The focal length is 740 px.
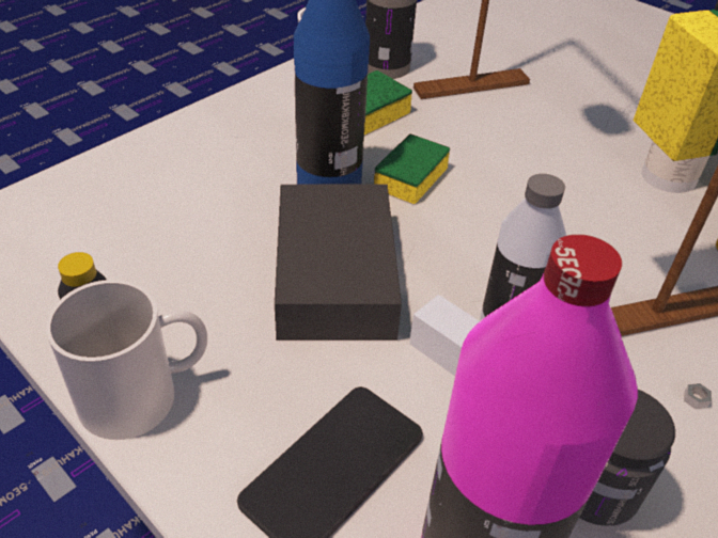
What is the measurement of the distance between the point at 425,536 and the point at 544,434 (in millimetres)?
182

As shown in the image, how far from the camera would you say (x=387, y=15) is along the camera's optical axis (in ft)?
3.221

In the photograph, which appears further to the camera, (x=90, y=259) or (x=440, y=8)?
(x=440, y=8)

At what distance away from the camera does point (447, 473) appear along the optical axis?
1.399 ft

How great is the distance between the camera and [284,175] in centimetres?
87.6

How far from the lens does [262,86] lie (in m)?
1.021

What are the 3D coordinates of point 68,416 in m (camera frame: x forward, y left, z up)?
(0.619, 0.248, -0.126)

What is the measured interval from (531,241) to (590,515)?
21.6cm

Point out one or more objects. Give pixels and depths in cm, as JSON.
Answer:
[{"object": "nut", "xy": [701, 393], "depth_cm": 66.6}, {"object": "phone", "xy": [330, 468], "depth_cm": 58.8}, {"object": "sponge", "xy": [697, 83], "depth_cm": 56.6}, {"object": "bottle", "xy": [535, 405], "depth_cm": 34.8}]

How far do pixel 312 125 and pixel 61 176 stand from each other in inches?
12.56

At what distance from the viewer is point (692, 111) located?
0.576 meters

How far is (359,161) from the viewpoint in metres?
0.821

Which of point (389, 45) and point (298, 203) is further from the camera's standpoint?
point (389, 45)

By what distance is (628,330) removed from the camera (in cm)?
70.9

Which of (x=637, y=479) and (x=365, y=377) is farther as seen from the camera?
(x=365, y=377)

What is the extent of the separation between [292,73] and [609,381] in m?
0.804

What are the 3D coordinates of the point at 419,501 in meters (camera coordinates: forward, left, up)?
(0.581, -0.047, -0.181)

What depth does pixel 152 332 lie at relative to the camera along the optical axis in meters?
0.560
